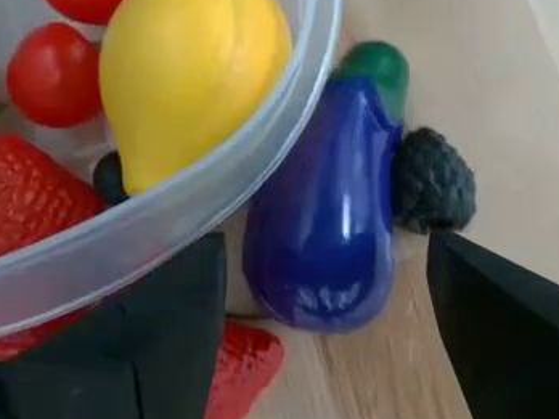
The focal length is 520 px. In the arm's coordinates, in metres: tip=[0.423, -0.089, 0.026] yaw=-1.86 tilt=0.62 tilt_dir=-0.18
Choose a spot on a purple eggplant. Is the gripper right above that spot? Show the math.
Purple eggplant: at (322, 220)
Spot straight below the gripper: (333, 256)
Offset right in the picture ≈ -0.002 m
Offset up in the picture ≈ 0.008 m
Picture right, in the arm's axes = (cos(yaw), sin(yaw)) = (cos(-1.86), sin(-1.86)) = (-0.285, -0.958)
Picture up, in the arm's axes = (-sin(yaw), cos(yaw)) = (0.958, -0.285)
Move = offset right · picture right + offset up · picture up = -0.002 · (-0.285, -0.958) + 0.008 · (0.958, -0.285) = (0.008, 0.000) m
Target = tip + move = (0.423, -0.089) + (0.008, 0.000) = (0.431, -0.089) m
Distance to move = √(0.008² + 0.000²) = 0.008 m
Lined up (within 0.02 m)? 0.008 < 0.02, so yes
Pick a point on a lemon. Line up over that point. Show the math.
Lemon: at (190, 56)
Spot straight below the gripper: (333, 256)
Offset right in the picture ≈ -0.029 m
Offset up in the picture ≈ 0.037 m
Picture right, in the arm's axes = (cos(yaw), sin(yaw)) = (cos(-1.86), sin(-1.86)) = (-0.285, -0.958)
Picture up, in the arm's axes = (-sin(yaw), cos(yaw)) = (0.958, -0.285)
Move = offset right · picture right + offset up · picture up = -0.029 · (-0.285, -0.958) + 0.037 · (0.958, -0.285) = (0.044, 0.017) m
Target = tip + move = (0.423, -0.089) + (0.044, 0.017) = (0.467, -0.072) m
Distance to move = √(0.044² + 0.017²) = 0.047 m
Lined up already (within 0.02 m)? 0.047 ≥ 0.02, so no
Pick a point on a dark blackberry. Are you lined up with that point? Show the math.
Dark blackberry: at (432, 178)
Spot straight below the gripper: (333, 256)
Offset right in the picture ≈ 0.023 m
Offset up in the picture ≈ 0.018 m
Picture right, in the arm's axes = (cos(yaw), sin(yaw)) = (cos(-1.86), sin(-1.86)) = (-0.285, -0.958)
Picture up, in the arm's axes = (-sin(yaw), cos(yaw)) = (0.958, -0.285)
Move = offset right · picture right + offset up · picture up = 0.023 · (-0.285, -0.958) + 0.018 · (0.958, -0.285) = (0.011, -0.027) m
Target = tip + move = (0.423, -0.089) + (0.011, -0.027) = (0.434, -0.116) m
Distance to move = √(0.011² + (-0.027)²) = 0.029 m
Lined up (within 0.02 m)? 0.029 ≥ 0.02, so no
